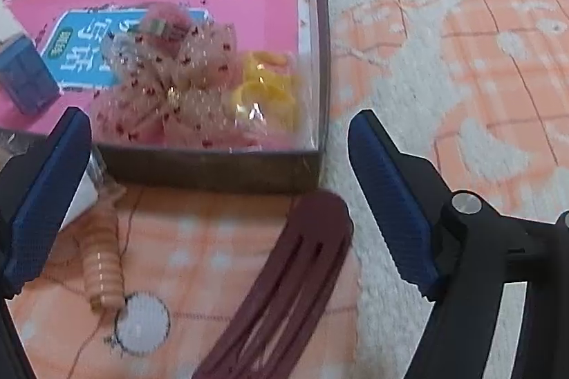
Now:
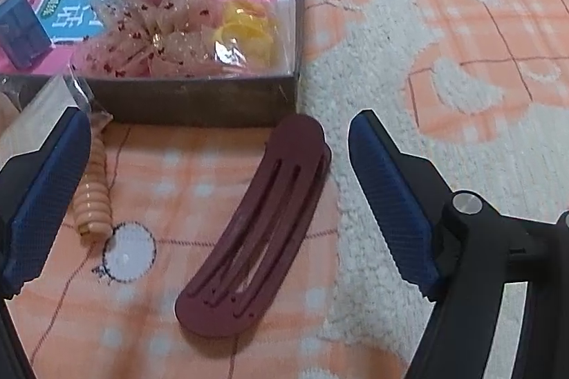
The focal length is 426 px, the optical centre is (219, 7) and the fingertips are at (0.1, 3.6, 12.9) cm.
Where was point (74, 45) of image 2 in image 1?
[83, 94]
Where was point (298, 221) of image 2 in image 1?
[317, 298]
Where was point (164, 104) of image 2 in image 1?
[180, 171]
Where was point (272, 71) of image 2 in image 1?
[296, 141]
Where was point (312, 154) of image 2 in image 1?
[335, 232]
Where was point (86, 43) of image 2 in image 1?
[97, 100]
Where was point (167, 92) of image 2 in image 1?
[184, 161]
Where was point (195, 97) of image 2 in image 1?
[213, 167]
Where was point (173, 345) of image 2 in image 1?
out of view
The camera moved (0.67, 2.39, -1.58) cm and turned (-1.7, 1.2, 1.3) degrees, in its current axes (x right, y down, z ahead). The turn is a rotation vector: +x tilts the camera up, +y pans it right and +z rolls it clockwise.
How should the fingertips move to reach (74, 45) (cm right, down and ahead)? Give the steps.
Match in image 1: (83, 94)
Lens distortion: small
With the camera's turn undone = (83, 94) rotated by (1.7, -1.2, -1.3) degrees = (76, 85)
Shift in y = 85 - 45 = 40 px
Pixels from centre = 85 - 7 = 78 px
Depth = (focal length · move down - pixels from centre · move ahead) / shift = (426 · 2.39 - 78 · (-1.58)) / 40 = (1018.14 - (-123.24)) / 40 = 1141.38 / 40 = 28.5 cm
Right of the camera ≈ -10.1 cm
Down from the camera ≈ 2.6 cm
Offset = (right, down, depth) - fingertips = (-10.1, 2.6, 28.5) - (0.1, 3.6, 12.9) = (-10.2, -1.0, 15.6) cm
Would closing now pinch that exact spot? no
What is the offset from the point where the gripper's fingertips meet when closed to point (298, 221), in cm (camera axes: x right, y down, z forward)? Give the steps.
Match in image 1: (317, 298)
Lens distortion: too large to triangulate
Estimated depth ≈ 16.2 cm
Right of the camera ≈ 3.3 cm
Down from the camera ≈ 9.0 cm
Offset = (right, down, depth) - fingertips = (3.3, 9.0, 16.2) - (0.1, 3.6, 12.9) = (3.2, 5.4, 3.3) cm
Would closing now pinch that exact spot? no
